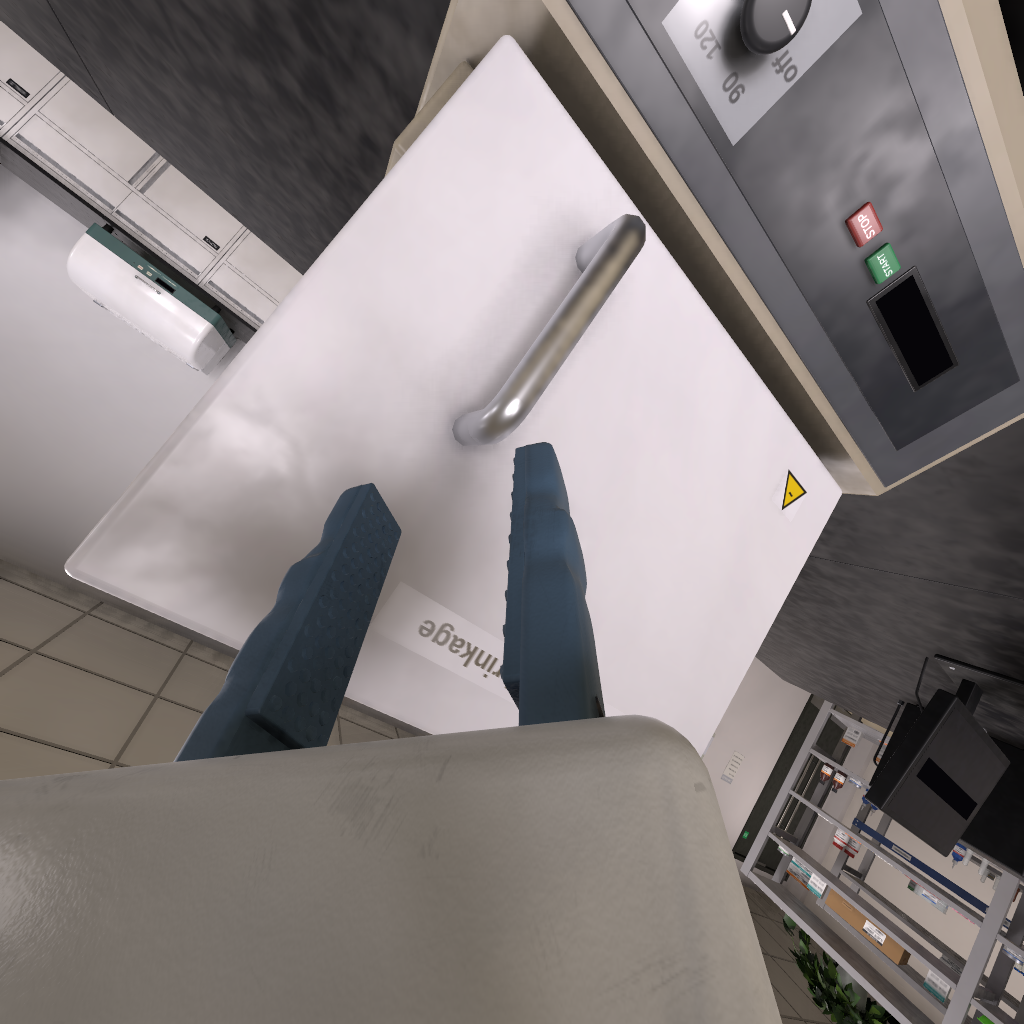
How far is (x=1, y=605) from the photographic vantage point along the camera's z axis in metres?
2.398

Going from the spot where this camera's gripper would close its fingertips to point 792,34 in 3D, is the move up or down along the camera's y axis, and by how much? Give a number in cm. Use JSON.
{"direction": "up", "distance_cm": 22.8}

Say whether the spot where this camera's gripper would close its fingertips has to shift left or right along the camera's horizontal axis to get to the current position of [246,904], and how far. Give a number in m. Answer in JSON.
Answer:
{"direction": "left", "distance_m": 0.032}

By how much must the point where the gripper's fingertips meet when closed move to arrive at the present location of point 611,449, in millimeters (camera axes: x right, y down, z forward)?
(63, -31, 153)

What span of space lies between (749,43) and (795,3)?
0.070 feet

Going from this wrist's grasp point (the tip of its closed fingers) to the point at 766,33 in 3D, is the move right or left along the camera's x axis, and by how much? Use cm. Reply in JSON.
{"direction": "right", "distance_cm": 12.4}

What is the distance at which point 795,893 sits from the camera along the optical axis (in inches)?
249.79

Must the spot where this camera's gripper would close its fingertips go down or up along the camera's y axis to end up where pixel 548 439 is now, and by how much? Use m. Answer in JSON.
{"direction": "up", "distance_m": 0.034}

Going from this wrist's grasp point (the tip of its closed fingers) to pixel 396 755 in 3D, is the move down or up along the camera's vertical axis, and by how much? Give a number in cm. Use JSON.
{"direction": "down", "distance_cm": 4.2}

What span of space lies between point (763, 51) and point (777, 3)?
1.6cm

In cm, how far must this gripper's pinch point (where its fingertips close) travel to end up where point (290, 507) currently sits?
13.6

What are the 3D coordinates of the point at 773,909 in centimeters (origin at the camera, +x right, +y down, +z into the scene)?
(349.8, 531.7, 585.0)

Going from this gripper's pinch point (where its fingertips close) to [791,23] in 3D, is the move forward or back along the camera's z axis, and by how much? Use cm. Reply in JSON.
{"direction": "forward", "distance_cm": 8.0}

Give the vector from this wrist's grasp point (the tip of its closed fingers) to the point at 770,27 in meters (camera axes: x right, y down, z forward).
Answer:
(0.126, -0.231, 0.082)

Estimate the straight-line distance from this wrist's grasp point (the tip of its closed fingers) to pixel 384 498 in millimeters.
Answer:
119

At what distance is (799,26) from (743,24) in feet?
0.089

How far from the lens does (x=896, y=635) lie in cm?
112.5

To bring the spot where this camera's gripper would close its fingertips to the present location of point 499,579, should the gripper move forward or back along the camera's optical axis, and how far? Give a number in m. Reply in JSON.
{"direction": "forward", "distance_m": 0.130}

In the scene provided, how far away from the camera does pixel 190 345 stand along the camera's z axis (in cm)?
245.9

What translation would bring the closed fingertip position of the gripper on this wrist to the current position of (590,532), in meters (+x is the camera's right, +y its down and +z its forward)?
(0.049, 0.025, 0.154)
